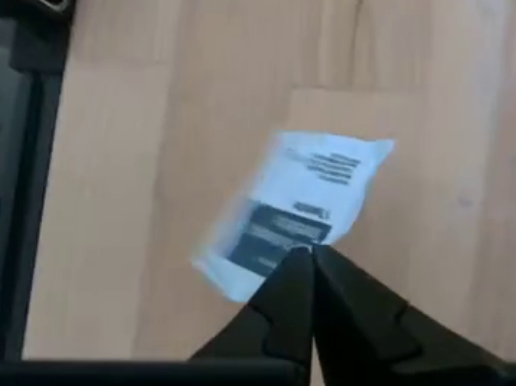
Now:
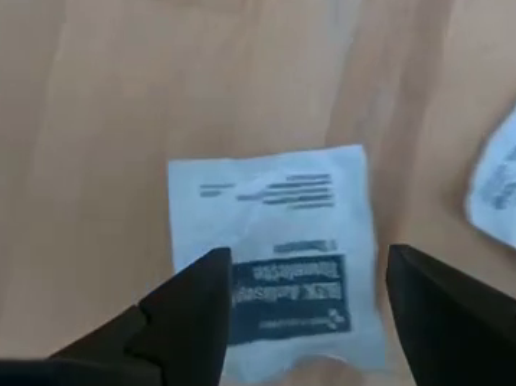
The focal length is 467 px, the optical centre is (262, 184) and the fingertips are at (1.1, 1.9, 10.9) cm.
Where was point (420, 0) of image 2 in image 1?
out of view
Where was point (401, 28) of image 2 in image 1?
out of view
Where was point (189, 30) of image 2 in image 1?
[376, 109]
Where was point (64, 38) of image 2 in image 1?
[291, 126]
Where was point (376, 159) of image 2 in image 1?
out of view
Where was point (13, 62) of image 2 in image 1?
[259, 147]
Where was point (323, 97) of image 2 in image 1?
[481, 147]
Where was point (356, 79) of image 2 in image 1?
[505, 130]
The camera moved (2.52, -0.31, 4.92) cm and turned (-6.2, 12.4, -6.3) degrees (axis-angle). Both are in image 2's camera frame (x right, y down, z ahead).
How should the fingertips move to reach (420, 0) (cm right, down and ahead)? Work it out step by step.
Match in image 1: out of view, so can't triangulate
Depth by eye ≈ 11.5 cm
Right of the camera = (x - centre x) × depth / focal length = (420 - 262) × 11.5 / 467 = 3.9 cm
Down from the camera = (y - centre y) × depth / focal length = (0 - 184) × 11.5 / 467 = -4.5 cm
Offset = (right, down, depth) - fingertips = (3.9, -4.5, 11.5) - (1.1, 1.9, 10.9) = (2.8, -6.4, 0.6) cm
Would the fingertips close on that exact spot? no
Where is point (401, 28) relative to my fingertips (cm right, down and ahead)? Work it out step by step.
Match in image 1: out of view, so can't triangulate
Depth by eye ≈ 11.5 cm
Right of the camera = (x - centre x) × depth / focal length = (401 - 262) × 11.5 / 467 = 3.4 cm
Down from the camera = (y - centre y) × depth / focal length = (28 - 184) × 11.5 / 467 = -3.8 cm
Offset = (right, down, depth) - fingertips = (3.4, -3.8, 11.5) - (1.1, 1.9, 10.9) = (2.3, -5.7, 0.6) cm
Would the fingertips close on that exact spot? no
